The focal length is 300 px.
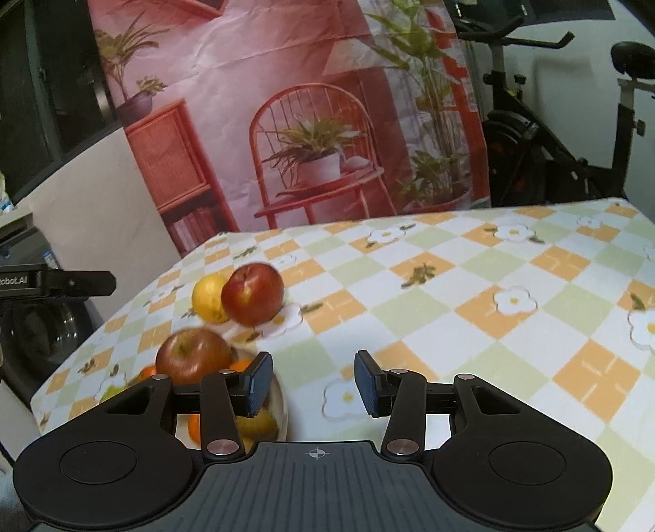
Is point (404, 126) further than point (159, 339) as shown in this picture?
Yes

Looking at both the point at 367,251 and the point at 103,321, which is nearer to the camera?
the point at 367,251

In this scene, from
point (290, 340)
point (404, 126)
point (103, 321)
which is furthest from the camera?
point (103, 321)

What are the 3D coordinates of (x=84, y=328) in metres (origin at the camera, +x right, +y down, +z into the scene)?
(-0.976, 0.179, 1.023)

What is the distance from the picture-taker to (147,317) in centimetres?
44.0

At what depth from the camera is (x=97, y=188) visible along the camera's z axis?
987 mm

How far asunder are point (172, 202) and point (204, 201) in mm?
103

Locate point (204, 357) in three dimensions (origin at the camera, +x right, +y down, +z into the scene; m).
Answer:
(-0.082, 0.053, 0.216)

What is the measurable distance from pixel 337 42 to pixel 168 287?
89.0cm

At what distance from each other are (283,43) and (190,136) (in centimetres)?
40.9

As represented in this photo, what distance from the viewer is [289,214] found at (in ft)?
3.196

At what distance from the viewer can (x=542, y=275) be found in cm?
23.5

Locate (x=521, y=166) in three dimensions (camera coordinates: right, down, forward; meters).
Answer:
(0.844, -0.488, 0.962)

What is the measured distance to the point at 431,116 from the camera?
0.939m

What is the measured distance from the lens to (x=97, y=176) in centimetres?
97.1

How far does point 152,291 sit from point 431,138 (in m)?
1.028

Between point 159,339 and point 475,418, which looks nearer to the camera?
point 475,418

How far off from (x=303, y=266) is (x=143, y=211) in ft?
3.260

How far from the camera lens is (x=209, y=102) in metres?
0.752

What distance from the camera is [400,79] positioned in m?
0.856

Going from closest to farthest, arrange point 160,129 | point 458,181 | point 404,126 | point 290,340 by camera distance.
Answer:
point 290,340 < point 160,129 < point 404,126 < point 458,181

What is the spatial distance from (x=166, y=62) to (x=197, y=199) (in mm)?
464

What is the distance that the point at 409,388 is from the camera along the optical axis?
8.7cm
